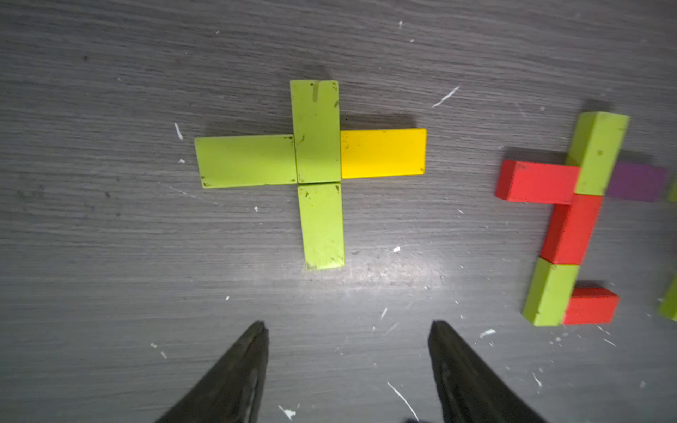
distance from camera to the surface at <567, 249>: 20.3 centimetres
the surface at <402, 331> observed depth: 21.7 centimetres
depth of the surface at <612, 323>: 25.7 centimetres
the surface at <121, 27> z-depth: 13.9 centimetres
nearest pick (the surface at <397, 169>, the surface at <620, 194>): The surface at <397, 169>
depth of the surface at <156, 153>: 15.7 centimetres
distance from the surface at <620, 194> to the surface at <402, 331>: 21.4 centimetres
